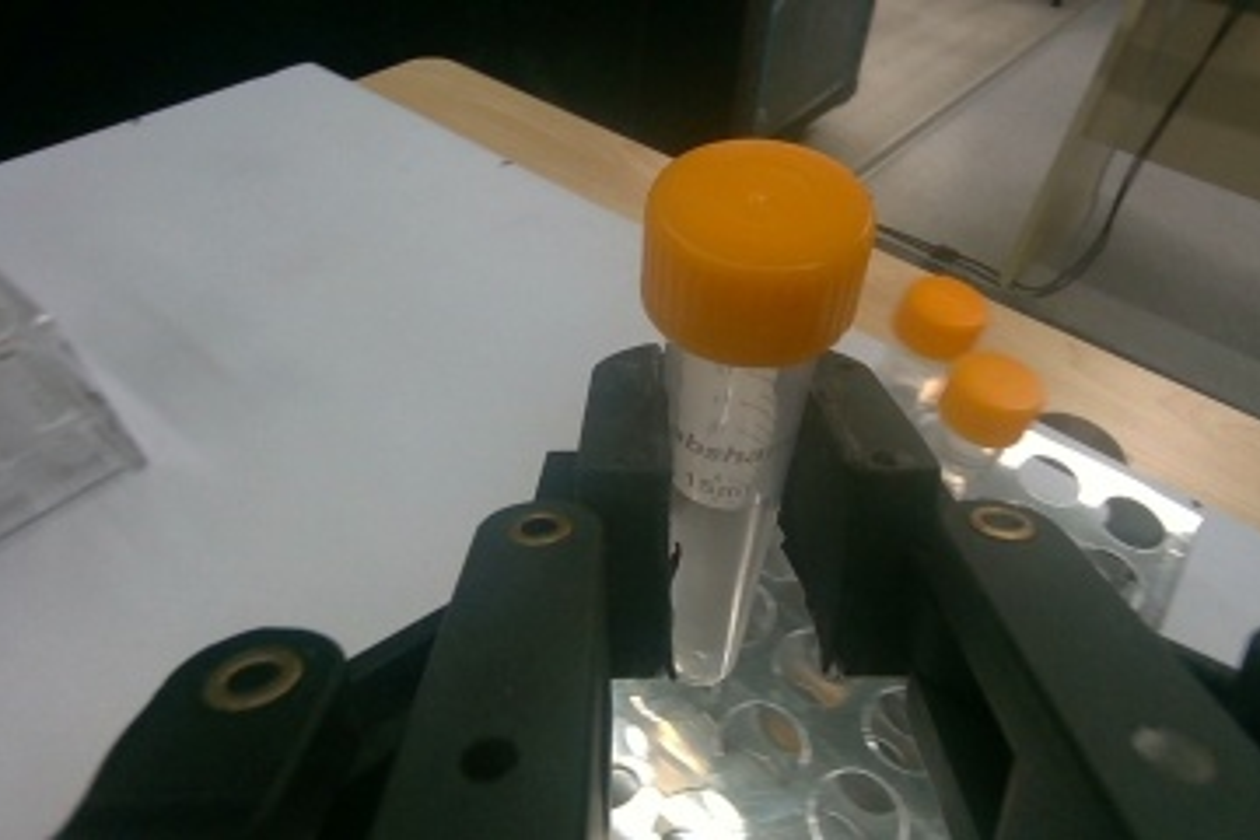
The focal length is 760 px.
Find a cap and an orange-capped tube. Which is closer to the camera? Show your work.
Cap: pixel (943, 306), depth ≈ 18.1 cm
Orange-capped tube: pixel (757, 253), depth ≈ 6.3 cm
Comparison: 6.3 < 18.1
Answer: orange-capped tube
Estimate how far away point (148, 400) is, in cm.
31.5
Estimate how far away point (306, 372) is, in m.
0.331
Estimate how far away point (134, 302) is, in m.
0.355
